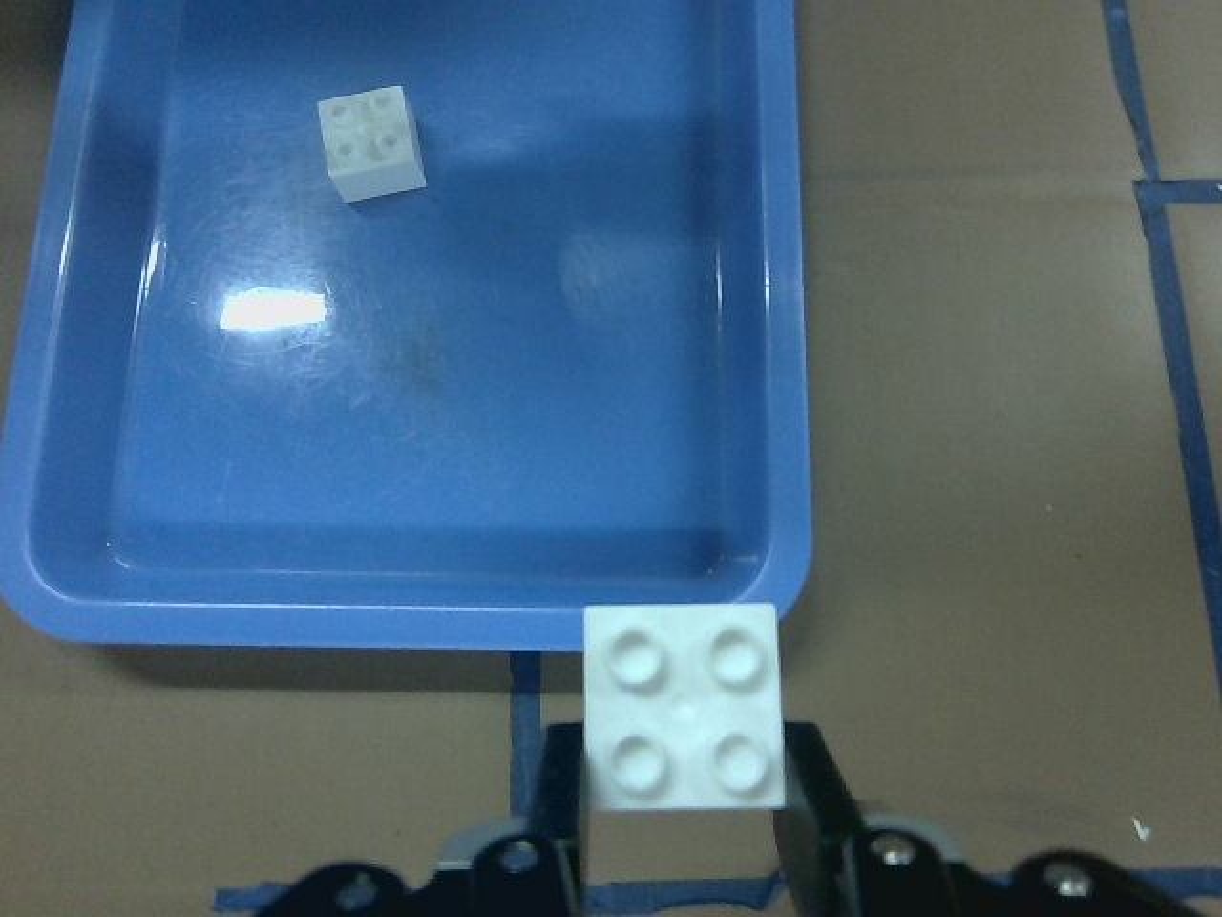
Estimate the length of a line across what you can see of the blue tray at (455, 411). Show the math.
True span ≈ 26.3 cm
Edge pixels: (23, 324), (802, 324)
Apparent span = 802 - 23 = 779 px
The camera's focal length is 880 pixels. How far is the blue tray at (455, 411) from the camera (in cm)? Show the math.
Distance = focal length × true span / apparent span = 880 × 26.3 / 779 = 29.7 cm
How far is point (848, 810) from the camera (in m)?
0.126
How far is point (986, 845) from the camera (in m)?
0.287
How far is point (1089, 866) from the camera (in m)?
0.104
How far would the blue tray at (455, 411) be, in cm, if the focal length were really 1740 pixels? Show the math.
Distance = focal length × true span / apparent span = 1740 × 26.3 / 779 = 58.7 cm
